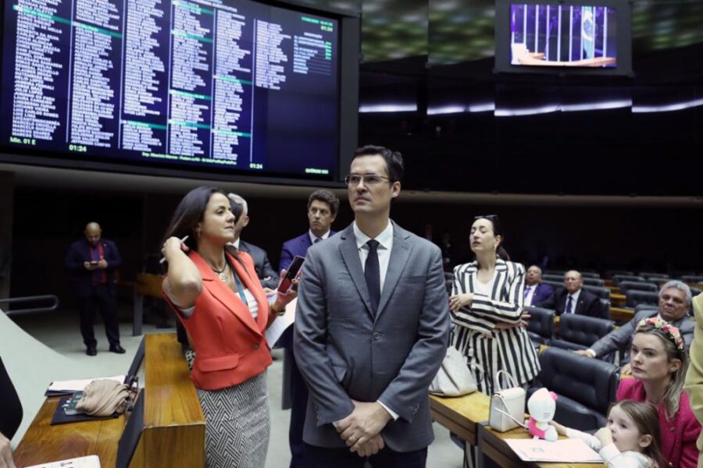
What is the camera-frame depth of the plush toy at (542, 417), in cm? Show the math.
Opposite edges: (541, 387), (542, 439)
True span across the line of sight ≈ 19.3 cm
Span in pixels = √((542 − 541)² + (439 − 387)²) = 52 px
Focal length ≈ 510 px
Distance from the camera = focal length × true span ÷ span in pixels = 510 × 19.3 ÷ 52 = 189.3 cm
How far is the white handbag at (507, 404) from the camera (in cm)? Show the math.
Opposite edges: (506, 371), (501, 432)
True span across the line of sight ≈ 24.0 cm
Span in pixels = √((506 − 501)² + (432 − 371)²) = 61 px
Distance from the camera = focal length × true span ÷ span in pixels = 510 × 24.0 ÷ 61 = 200.7 cm
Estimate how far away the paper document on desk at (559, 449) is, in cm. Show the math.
Opposite edges: (505, 439), (602, 461)
True span across the line of sight ≈ 35.0 cm
Span in pixels = √((602 − 505)² + (461 − 439)²) = 99 px
Distance from the camera = focal length × true span ÷ span in pixels = 510 × 35.0 ÷ 99 = 180.3 cm
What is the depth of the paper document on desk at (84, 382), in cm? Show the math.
Opposite edges: (47, 388), (124, 381)
True span across the line of sight ≈ 38.3 cm
Span in pixels = √((124 − 47)² + (388 − 381)²) = 77 px
Distance from the camera = focal length × true span ÷ span in pixels = 510 × 38.3 ÷ 77 = 253.7 cm
